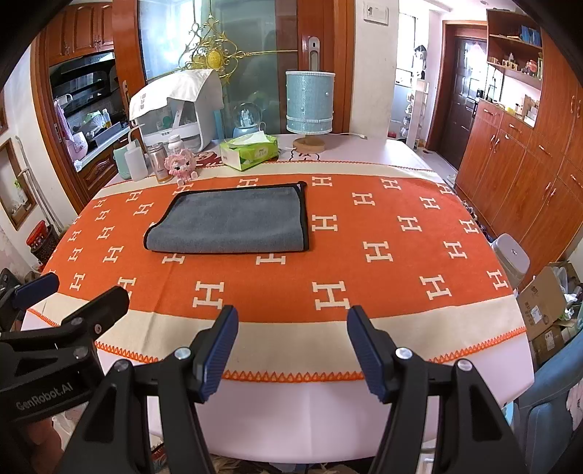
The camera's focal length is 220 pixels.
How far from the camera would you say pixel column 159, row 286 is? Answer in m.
Relative to the camera, pixel column 159, row 286 sits at a depth of 0.312 metres.

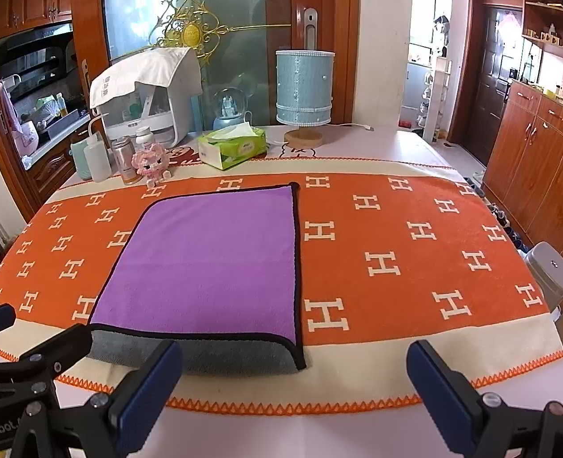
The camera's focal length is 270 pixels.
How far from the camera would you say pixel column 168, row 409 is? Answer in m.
Relative to the camera, pixel column 168, row 409 sits at a depth of 0.219 metres.

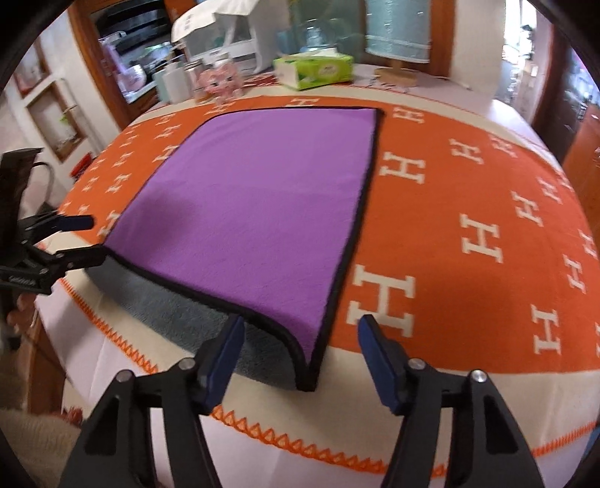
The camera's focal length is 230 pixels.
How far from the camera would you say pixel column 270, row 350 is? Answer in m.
Relative to the camera, pixel column 270, row 350 sits at a depth of 0.123 metres.

